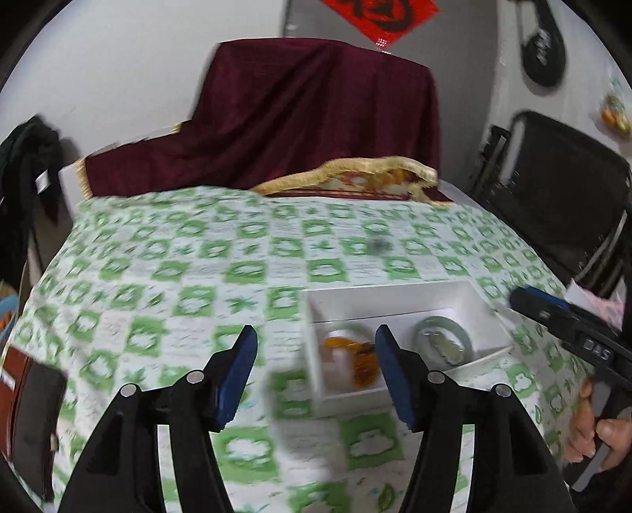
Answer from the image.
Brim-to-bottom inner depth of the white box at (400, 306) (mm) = 40
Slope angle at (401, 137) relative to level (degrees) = 87
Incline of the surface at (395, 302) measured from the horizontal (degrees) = 86
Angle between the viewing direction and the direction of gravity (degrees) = 53
